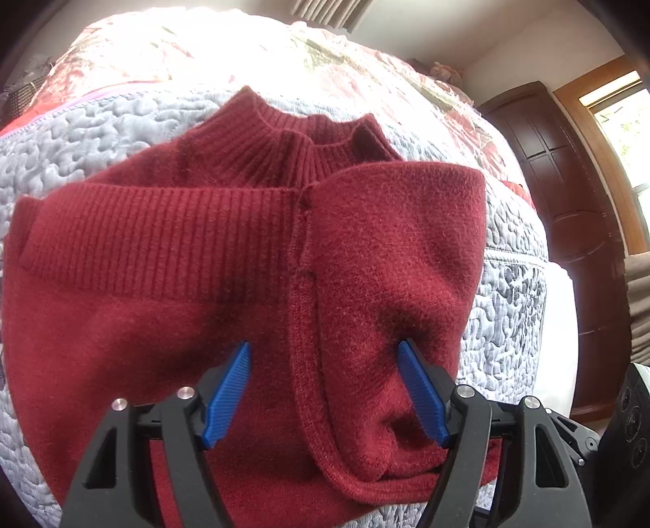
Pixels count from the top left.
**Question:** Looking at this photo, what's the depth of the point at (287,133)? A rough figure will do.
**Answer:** 5in

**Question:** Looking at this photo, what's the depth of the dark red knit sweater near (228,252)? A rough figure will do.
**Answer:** 5in

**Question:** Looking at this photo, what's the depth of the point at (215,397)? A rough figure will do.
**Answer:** 3in

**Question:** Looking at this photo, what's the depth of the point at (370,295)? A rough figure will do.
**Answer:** 4in

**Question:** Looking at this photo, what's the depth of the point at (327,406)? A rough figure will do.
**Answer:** 4in

